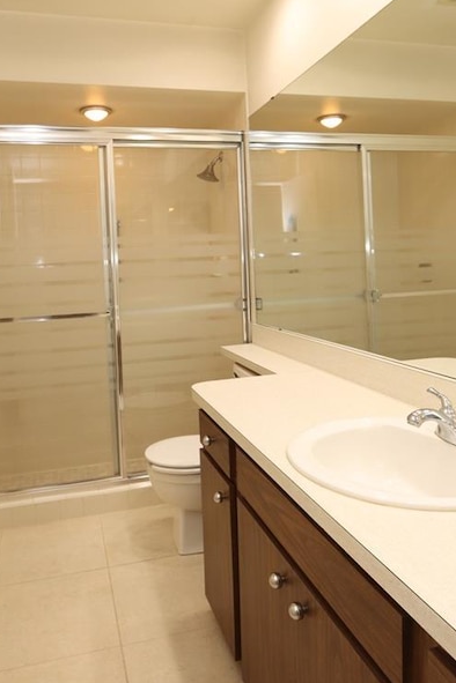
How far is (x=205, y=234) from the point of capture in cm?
312

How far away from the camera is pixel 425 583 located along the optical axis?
75cm

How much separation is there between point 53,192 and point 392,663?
2.71 metres

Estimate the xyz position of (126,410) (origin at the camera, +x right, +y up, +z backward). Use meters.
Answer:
(-0.61, -0.40, -3.12)

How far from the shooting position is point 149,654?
6.07ft

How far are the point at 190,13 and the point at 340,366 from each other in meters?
1.91

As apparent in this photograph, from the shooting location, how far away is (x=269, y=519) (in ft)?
4.22

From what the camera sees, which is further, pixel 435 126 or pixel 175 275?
pixel 175 275

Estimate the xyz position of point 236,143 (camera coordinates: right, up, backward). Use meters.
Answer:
(0.05, 1.18, -2.94)

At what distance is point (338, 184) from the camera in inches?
83.2

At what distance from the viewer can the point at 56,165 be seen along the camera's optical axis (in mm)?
2809

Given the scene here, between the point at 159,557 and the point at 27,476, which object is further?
the point at 27,476

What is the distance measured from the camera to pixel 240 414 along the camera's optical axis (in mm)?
1561

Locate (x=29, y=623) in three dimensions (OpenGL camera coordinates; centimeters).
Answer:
(-75, -104, -202)

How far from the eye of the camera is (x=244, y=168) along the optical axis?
2.92 metres

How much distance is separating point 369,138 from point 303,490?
138cm

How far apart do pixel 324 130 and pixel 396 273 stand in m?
0.73

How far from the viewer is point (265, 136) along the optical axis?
259 centimetres

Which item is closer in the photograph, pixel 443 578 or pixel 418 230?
pixel 443 578

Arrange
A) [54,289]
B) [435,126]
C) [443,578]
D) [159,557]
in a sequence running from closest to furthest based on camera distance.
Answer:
[443,578] < [435,126] < [159,557] < [54,289]

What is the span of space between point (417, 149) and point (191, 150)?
169 centimetres

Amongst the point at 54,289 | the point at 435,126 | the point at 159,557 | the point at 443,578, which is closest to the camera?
the point at 443,578

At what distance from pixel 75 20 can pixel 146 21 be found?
36cm
